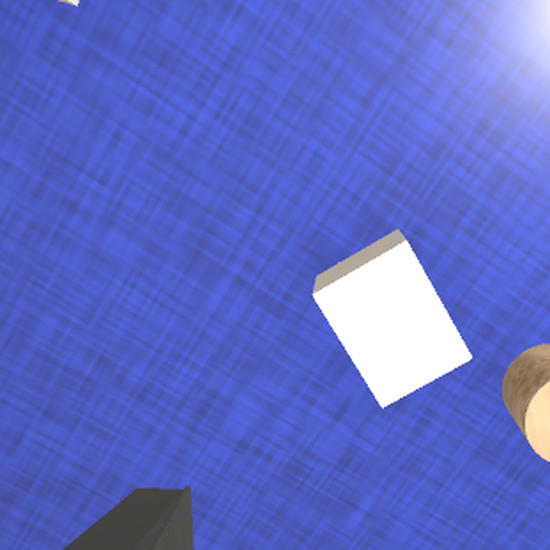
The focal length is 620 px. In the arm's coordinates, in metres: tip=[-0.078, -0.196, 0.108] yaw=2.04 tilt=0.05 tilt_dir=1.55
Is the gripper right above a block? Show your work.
Block: at (389, 319)
Going straight down, the gripper lands at: (386, 313)
Error right in the image ≈ 0.002 m
Error up in the image ≈ -0.002 m
Image right, in the arm's axes = (cos(yaw), sin(yaw)) = (cos(2.04), sin(2.04)) = (-0.452, 0.892)
Image up, in the arm's axes = (-sin(yaw), cos(yaw)) = (-0.892, -0.452)
Move = error right * image right + error up * image up = 0.002 * (-0.452, 0.892) + (-0.002) * (-0.892, -0.452) = (0.001, 0.003) m
Target = tip + move = (-0.078, -0.196) + (0.001, 0.003) = (-0.077, -0.193) m
Distance to move = sqrt(0.001^2 + 0.003^2) = 0.003 m
Lined up (within 0.02 m)? 0.003 < 0.02, so yes
